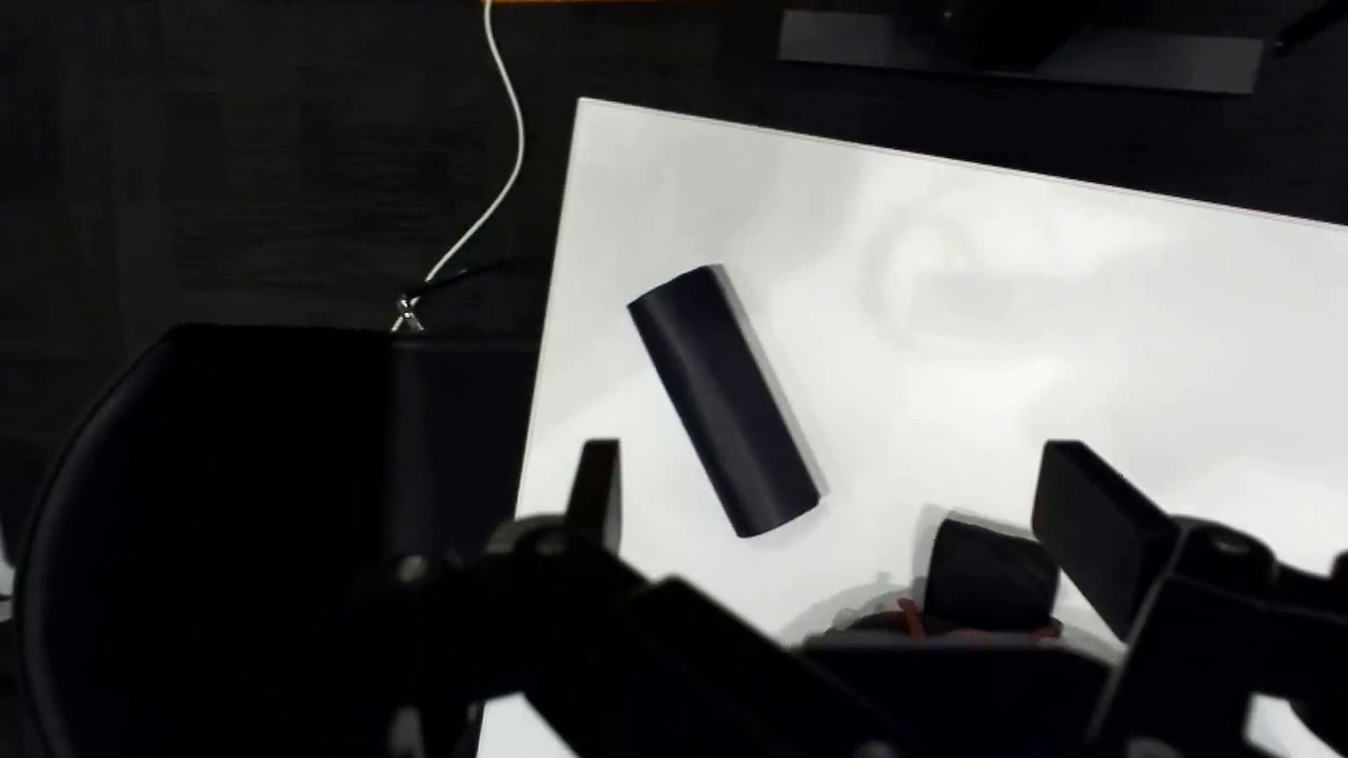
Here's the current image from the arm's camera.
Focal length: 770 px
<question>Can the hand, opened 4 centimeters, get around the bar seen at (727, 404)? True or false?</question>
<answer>false</answer>
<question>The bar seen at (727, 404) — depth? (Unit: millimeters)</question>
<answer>478 millimeters.</answer>
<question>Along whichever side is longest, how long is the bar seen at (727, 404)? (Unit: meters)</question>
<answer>I'd put the bar seen at (727, 404) at 0.167 meters.</answer>
